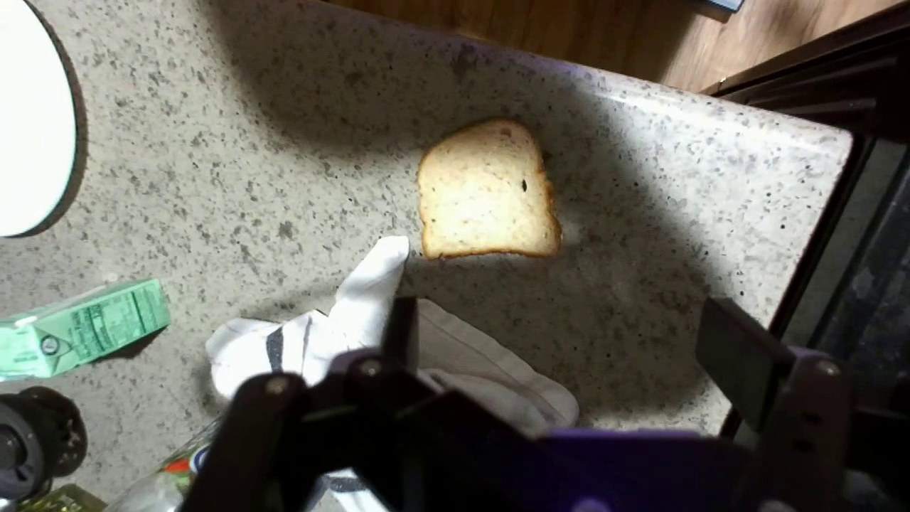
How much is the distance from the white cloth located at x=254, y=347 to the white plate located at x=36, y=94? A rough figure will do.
Around 28 centimeters
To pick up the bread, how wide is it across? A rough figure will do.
Around 9 centimeters
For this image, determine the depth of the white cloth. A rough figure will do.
Around 39 centimeters
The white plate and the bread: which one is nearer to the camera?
The bread
